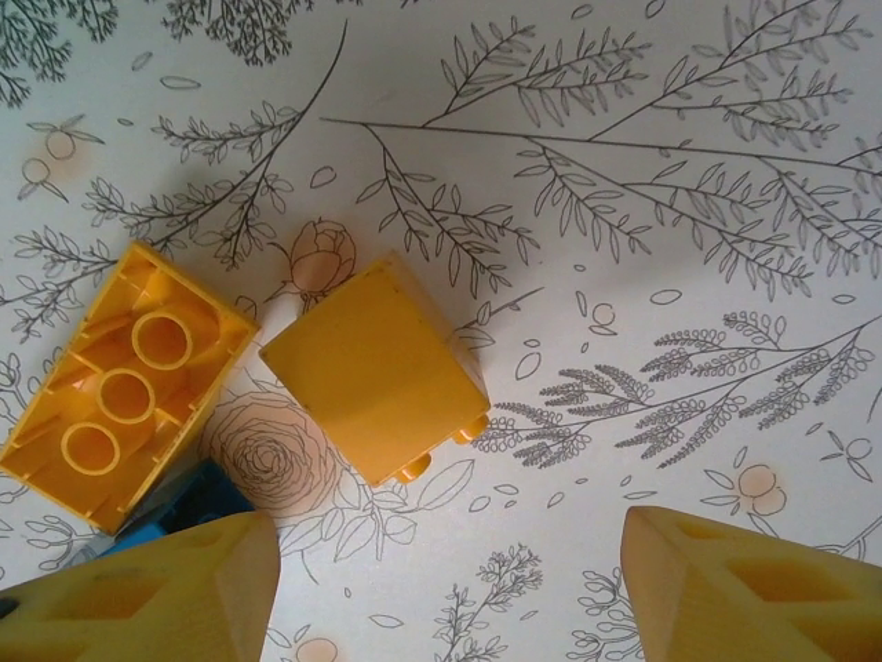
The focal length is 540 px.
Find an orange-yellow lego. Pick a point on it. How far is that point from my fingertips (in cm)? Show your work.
Where the fingertips would meet: pixel (451, 535), depth ≈ 9.3 cm
Orange-yellow lego: pixel (372, 362), depth ≈ 10.9 cm
Ahead = object depth - fingertip depth = 10.9 - 9.3 = 1.6 cm
Right of the fingertips ≈ -1.6 cm
Down from the fingertips ≈ -2.9 cm
Straight-line distance = √(ahead² + right² + down²) = √(1.6² + (-1.6)² + (-2.9)²) = 3.7 cm
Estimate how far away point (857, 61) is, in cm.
12.7
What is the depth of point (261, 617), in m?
0.085
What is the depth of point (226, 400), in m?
0.143
